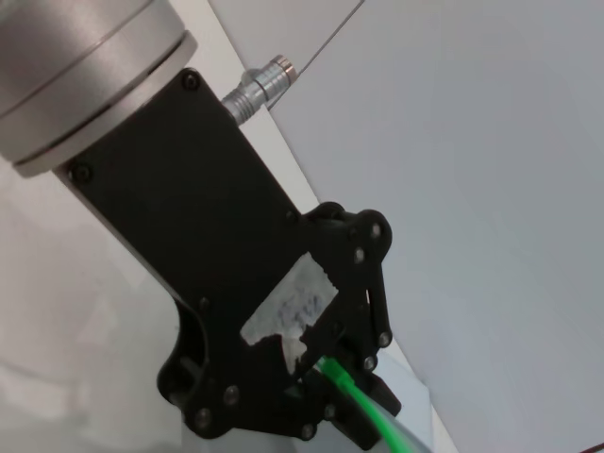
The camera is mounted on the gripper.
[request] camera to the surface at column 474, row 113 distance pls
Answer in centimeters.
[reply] roughly 43.4 cm
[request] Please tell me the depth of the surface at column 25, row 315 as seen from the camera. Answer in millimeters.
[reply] roughly 253 mm
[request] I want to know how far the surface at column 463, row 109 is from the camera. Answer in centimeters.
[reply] roughly 44.0 cm
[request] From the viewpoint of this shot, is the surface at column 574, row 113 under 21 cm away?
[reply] no
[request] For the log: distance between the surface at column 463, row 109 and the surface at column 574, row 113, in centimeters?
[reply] roughly 8.1 cm
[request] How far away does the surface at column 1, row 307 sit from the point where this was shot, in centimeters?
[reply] roughly 24.8 cm
